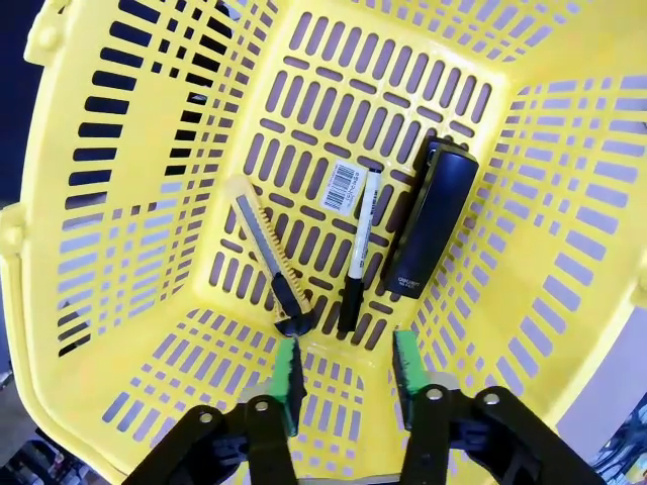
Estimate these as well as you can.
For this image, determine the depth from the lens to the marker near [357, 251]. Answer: 281 millimetres.
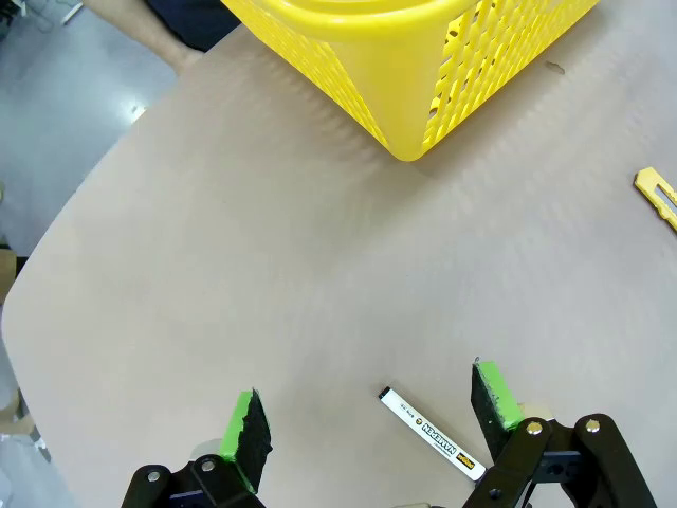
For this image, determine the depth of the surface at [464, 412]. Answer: 221 millimetres.
